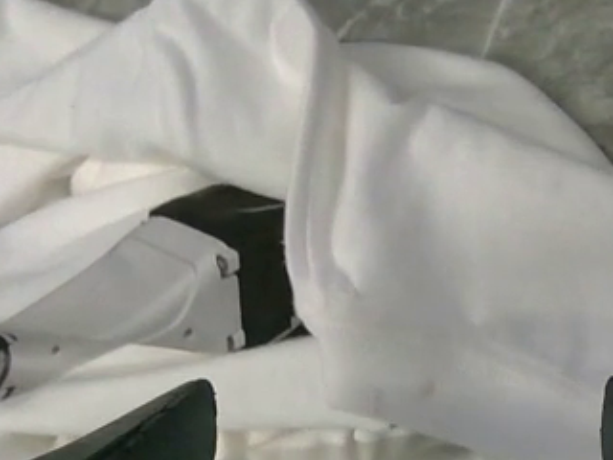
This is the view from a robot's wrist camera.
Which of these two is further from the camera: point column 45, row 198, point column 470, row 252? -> Point column 45, row 198
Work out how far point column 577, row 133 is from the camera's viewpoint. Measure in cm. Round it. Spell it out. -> Twenty-three centimetres
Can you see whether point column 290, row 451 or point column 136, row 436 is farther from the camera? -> Point column 290, row 451
